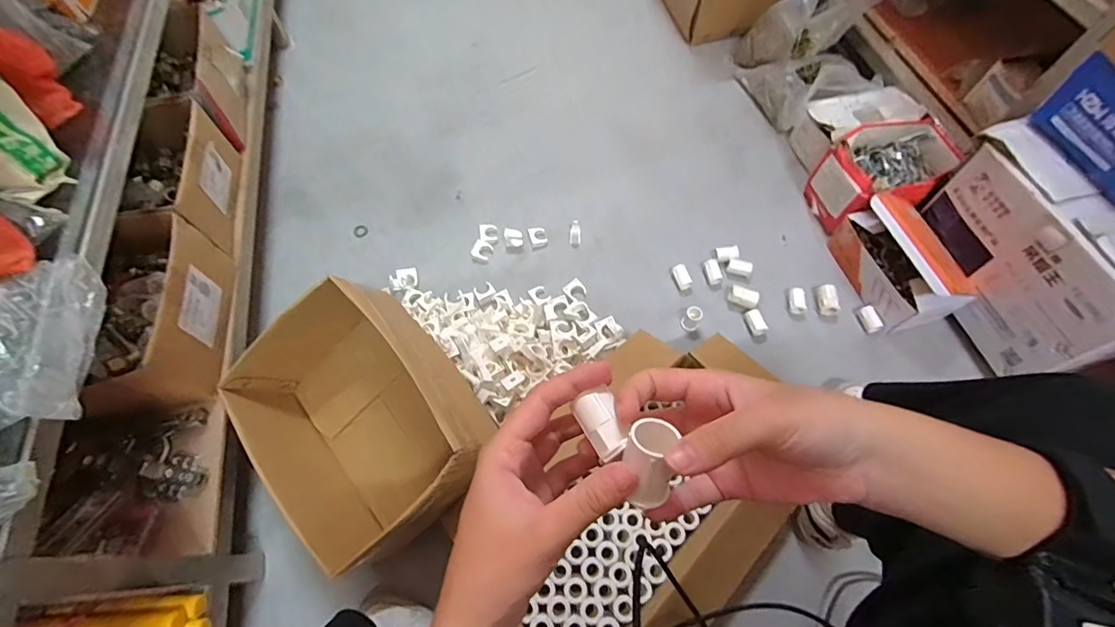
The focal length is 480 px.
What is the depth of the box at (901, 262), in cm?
75.7
